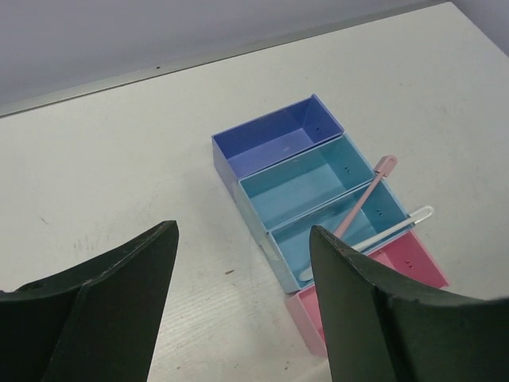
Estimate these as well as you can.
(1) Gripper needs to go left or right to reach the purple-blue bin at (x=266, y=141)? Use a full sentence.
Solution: Relative to the end effector, the purple-blue bin at (x=266, y=141) falls on the right.
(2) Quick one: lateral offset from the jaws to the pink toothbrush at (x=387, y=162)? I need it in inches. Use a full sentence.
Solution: For the fingers to line up with the pink toothbrush at (x=387, y=162), the hand should shift 6.7 in right.
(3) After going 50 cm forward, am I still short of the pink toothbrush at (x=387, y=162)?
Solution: nope
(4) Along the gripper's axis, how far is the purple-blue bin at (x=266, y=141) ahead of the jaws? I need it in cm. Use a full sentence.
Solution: Only counting the approach direction, the purple-blue bin at (x=266, y=141) is forward of the fingertip plane by 29.3 cm.
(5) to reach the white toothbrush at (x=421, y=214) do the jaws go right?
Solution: yep
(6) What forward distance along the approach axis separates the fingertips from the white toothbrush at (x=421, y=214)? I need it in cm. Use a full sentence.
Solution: Along the tool axis, the white toothbrush at (x=421, y=214) sits beyond the tool tip by 13.9 cm.
